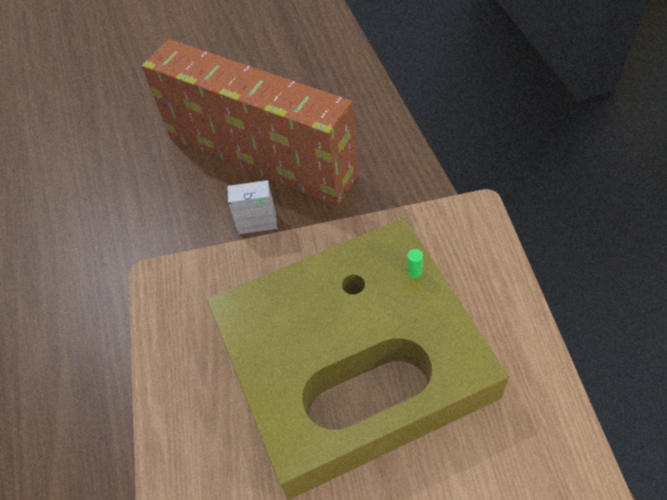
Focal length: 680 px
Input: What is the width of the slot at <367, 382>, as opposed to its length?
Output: About 5 cm.
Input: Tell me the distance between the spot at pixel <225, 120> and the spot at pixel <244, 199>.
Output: About 9 cm.
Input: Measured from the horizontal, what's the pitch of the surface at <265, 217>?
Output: About 90 degrees.
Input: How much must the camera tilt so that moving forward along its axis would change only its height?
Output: About 34 degrees.
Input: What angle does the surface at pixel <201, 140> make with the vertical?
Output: About 0 degrees.
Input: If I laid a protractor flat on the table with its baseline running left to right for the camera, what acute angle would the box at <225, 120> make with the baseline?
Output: About 29 degrees.
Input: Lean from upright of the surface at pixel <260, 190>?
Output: About 90 degrees.
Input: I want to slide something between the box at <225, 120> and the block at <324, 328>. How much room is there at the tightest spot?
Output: About 7 cm.
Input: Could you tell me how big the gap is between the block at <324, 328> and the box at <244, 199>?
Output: About 7 cm.
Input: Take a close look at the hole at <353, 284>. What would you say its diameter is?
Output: About 2 cm.
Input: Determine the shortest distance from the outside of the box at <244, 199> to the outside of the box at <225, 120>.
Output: About 4 cm.
